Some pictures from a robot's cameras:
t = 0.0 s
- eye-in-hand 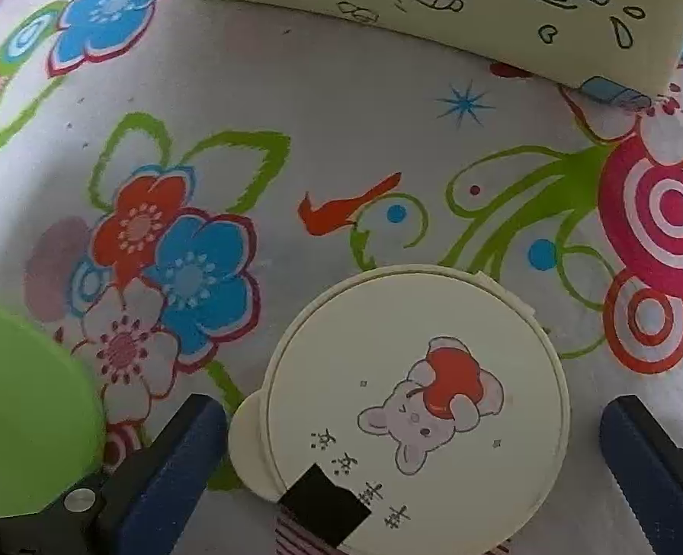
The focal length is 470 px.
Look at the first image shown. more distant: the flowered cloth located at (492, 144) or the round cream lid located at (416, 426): the flowered cloth
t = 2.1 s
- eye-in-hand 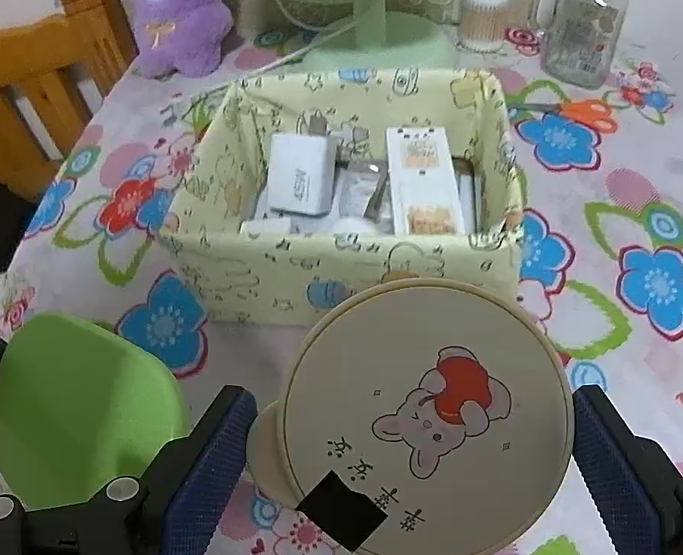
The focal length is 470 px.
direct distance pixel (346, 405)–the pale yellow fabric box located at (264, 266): 0.152 meters
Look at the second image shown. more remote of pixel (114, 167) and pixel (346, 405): pixel (114, 167)
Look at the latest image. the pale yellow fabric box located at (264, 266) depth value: 0.252 meters
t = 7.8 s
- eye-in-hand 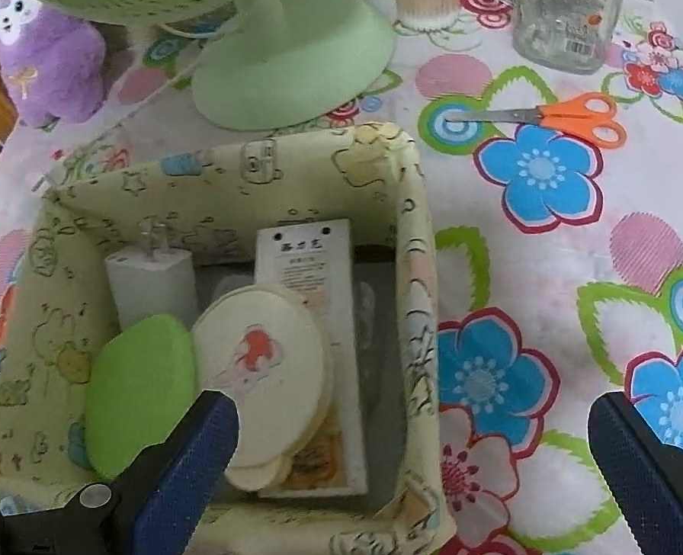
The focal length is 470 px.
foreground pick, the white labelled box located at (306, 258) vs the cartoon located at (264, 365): the cartoon
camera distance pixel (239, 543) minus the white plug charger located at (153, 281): -0.094 meters
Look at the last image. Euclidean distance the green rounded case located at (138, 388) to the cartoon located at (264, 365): 0.069 meters
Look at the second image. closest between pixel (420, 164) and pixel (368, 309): pixel (368, 309)
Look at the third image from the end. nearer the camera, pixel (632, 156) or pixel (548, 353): pixel (548, 353)
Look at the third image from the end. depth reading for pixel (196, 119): 0.153 meters
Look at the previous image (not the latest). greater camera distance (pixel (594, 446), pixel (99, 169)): pixel (99, 169)
